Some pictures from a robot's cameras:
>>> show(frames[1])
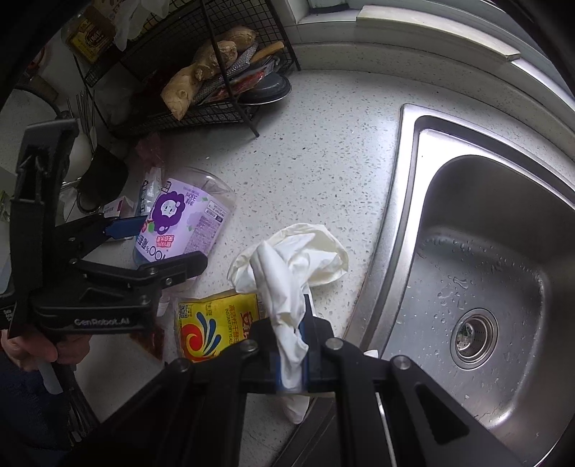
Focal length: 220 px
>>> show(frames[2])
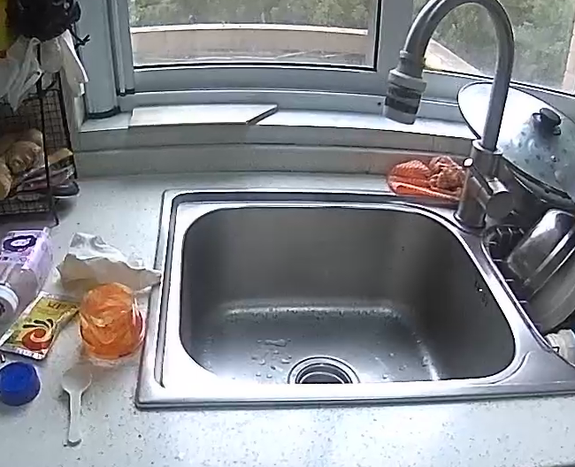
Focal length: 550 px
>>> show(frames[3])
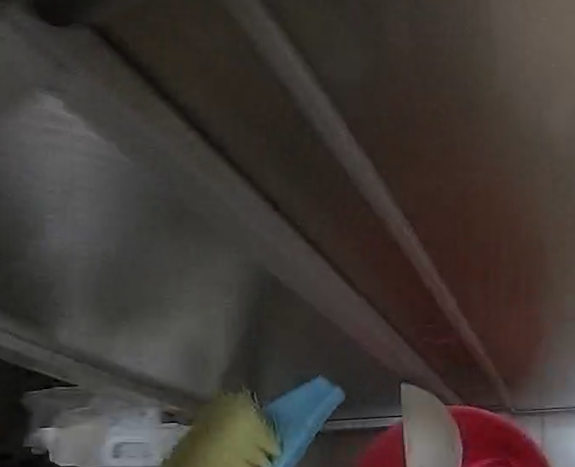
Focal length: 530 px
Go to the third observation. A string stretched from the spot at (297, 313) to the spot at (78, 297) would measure 14.8 cm.
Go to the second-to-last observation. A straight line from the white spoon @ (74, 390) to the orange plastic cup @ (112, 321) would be 7.3 cm long.
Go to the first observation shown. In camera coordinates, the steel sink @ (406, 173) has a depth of 15.7 cm.
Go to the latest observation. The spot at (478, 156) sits 18.2 cm from the camera.
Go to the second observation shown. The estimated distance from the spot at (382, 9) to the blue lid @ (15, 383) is 78.1 cm.
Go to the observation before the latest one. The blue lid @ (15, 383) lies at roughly 43.3 cm from the camera.
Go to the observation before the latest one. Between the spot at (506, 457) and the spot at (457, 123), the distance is 64.5 cm.
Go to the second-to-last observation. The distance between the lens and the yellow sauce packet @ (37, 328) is 50.9 cm.
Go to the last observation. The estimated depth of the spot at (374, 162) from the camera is 19.4 cm.
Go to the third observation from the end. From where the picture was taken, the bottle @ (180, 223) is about 15.3 cm away.
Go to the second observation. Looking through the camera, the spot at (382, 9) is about 85.2 cm away.
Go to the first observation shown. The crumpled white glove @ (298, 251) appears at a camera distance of 11.9 cm.
